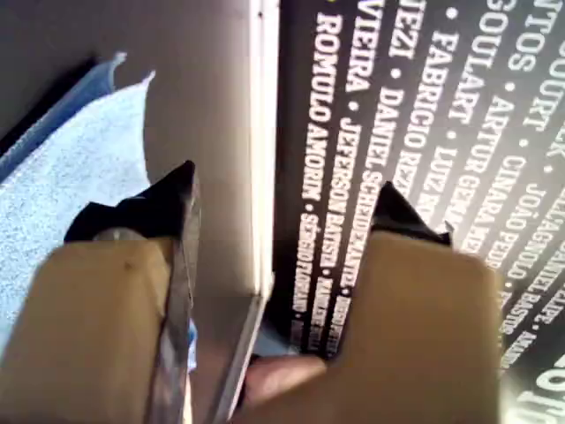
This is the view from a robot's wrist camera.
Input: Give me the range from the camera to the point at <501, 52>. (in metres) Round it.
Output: 0.51 m, roughly.
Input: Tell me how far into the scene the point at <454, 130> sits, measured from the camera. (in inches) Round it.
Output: Around 23 in.
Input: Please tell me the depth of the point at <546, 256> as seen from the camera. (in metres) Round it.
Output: Roughly 0.72 m from the viewpoint.
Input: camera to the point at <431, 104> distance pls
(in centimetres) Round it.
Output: Its depth is about 58 cm.
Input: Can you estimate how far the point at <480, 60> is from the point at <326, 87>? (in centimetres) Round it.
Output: It comes to 18 cm.
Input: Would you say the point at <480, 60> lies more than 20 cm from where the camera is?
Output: yes
